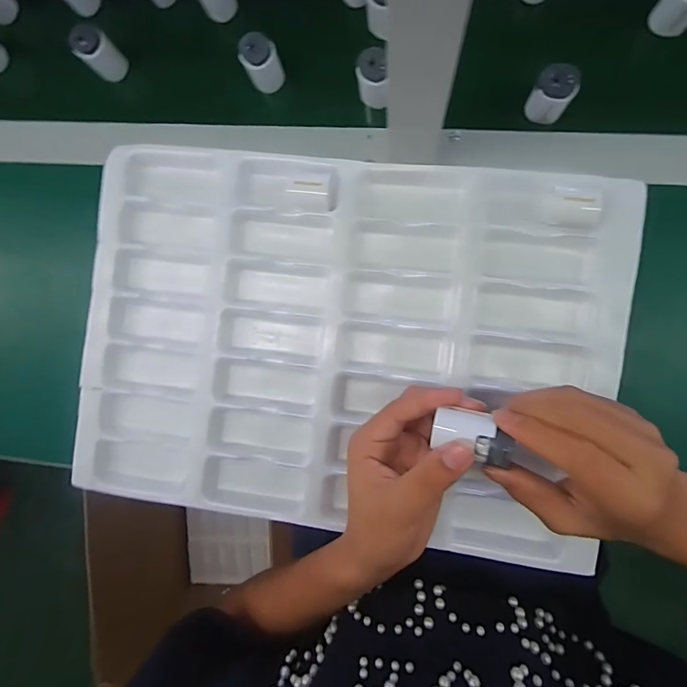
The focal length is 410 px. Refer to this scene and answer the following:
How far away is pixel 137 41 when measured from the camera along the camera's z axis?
1.394 feet

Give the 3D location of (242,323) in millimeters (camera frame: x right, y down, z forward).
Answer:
(-93, -18, 376)

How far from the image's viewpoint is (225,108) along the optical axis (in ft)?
1.40

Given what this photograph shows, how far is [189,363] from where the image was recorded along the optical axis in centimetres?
37.0

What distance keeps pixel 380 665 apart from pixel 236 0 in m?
0.57

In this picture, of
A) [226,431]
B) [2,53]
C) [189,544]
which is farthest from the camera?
[189,544]

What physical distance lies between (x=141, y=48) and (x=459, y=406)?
18.68 inches

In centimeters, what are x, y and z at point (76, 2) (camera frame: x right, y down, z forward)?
(-26.2, -33.4, 40.3)

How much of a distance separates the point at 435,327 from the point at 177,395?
0.23 m

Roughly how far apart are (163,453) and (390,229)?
0.29m

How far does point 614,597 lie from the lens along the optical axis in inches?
18.86

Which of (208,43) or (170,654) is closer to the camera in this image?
(170,654)

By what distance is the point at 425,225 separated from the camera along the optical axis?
356 millimetres

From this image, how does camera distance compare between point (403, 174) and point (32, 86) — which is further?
point (32, 86)

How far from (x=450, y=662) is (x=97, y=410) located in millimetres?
352

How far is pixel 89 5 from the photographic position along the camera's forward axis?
0.41 meters

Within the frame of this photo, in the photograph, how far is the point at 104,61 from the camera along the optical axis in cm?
38.7

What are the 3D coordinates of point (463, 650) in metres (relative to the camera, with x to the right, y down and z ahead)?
(0.084, 0.215, 0.288)

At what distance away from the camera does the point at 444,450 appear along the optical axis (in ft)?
0.80

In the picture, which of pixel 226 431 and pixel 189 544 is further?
pixel 189 544

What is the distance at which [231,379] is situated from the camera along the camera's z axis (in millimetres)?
379

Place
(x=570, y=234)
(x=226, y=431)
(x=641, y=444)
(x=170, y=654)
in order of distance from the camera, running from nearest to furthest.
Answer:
(x=641, y=444)
(x=170, y=654)
(x=570, y=234)
(x=226, y=431)

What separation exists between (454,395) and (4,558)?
147.2 cm
